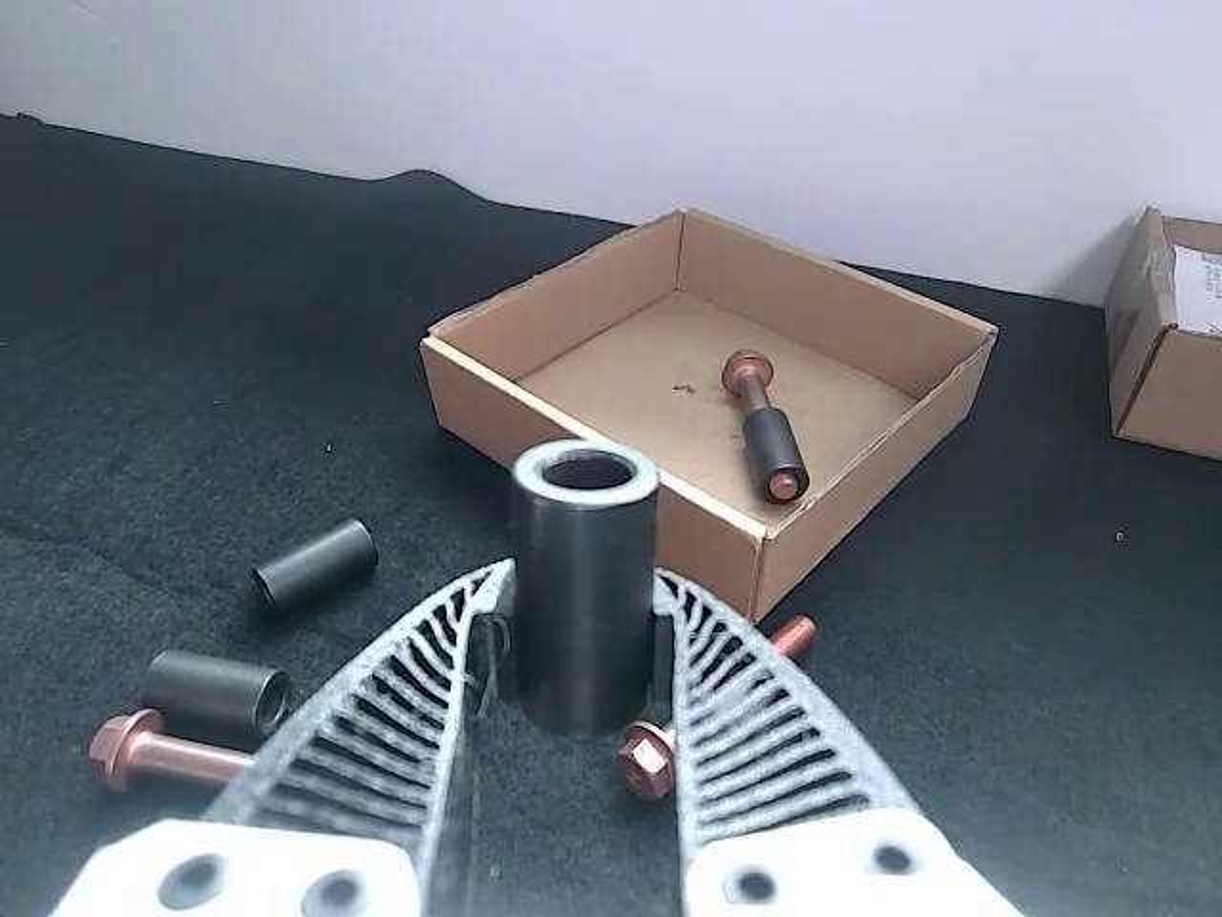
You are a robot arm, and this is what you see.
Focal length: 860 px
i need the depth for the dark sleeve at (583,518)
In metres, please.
~0.111 m
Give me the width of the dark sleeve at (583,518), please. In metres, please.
~0.019 m
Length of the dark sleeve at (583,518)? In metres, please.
~0.042 m
